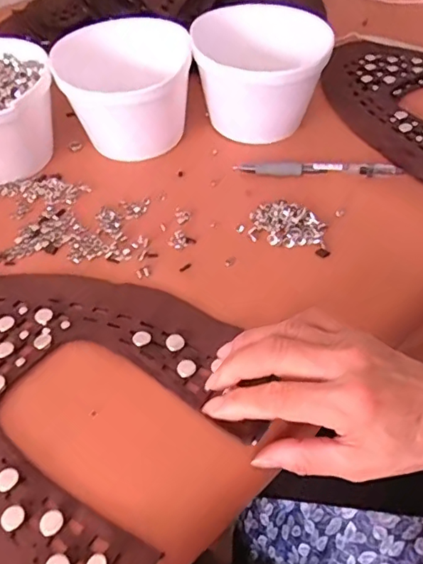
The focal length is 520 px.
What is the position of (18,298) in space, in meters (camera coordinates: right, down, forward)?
(-0.138, 0.012, 0.379)

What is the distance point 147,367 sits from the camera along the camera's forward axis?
33.2cm

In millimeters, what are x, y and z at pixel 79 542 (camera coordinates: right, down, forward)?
(-67, 133, 265)

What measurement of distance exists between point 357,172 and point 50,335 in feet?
0.930

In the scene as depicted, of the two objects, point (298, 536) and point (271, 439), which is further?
point (298, 536)

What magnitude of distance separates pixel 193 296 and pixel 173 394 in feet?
0.263

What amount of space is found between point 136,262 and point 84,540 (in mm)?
201

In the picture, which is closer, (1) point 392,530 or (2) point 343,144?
(1) point 392,530

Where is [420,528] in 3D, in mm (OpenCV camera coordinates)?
(166, 195, 406)

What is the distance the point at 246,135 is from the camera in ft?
1.623

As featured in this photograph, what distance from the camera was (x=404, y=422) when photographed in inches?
10.33

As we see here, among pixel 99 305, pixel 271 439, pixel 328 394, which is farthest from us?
pixel 99 305

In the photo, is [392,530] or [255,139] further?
[255,139]

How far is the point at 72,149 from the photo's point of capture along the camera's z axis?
19.85 inches

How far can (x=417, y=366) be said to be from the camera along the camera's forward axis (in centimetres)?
29.4

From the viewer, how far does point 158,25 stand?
1.563ft

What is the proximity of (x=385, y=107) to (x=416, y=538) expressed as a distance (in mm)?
385

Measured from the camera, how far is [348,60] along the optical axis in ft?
1.851

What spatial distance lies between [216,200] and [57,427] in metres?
0.229

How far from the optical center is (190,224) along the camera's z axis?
42.9cm

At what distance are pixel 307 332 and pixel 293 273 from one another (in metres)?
0.102

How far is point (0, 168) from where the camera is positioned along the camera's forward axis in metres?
0.461

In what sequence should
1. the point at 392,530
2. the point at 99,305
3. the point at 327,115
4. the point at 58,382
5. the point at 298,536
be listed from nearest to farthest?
the point at 58,382 < the point at 99,305 < the point at 392,530 < the point at 298,536 < the point at 327,115
